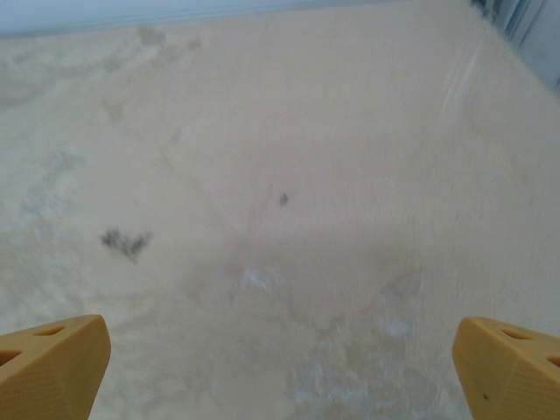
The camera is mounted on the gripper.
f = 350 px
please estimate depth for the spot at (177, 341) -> It's 0.17 meters away.
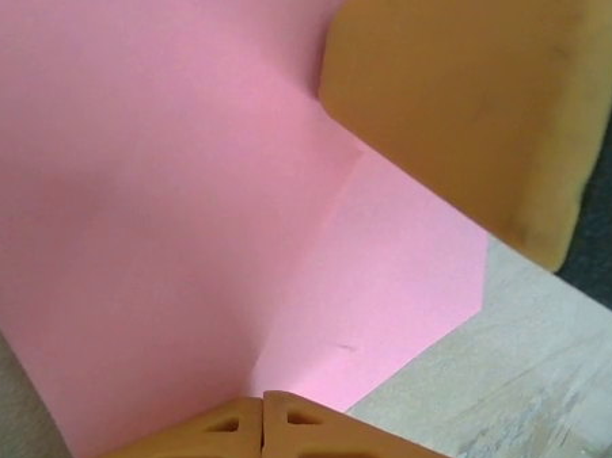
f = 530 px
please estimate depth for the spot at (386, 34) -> It's 0.07 meters away.
